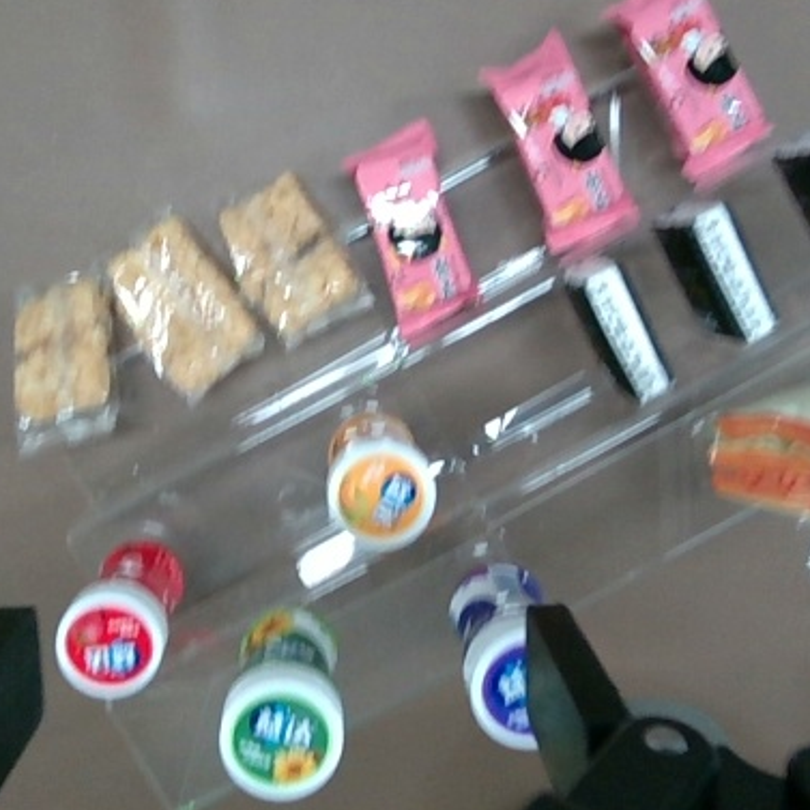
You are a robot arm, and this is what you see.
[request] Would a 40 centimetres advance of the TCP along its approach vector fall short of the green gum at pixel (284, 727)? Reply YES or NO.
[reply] NO
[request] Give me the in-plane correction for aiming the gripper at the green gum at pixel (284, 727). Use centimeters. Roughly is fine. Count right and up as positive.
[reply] [-2, -15]
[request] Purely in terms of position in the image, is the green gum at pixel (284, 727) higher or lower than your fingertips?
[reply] lower
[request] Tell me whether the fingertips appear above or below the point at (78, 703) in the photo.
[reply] above
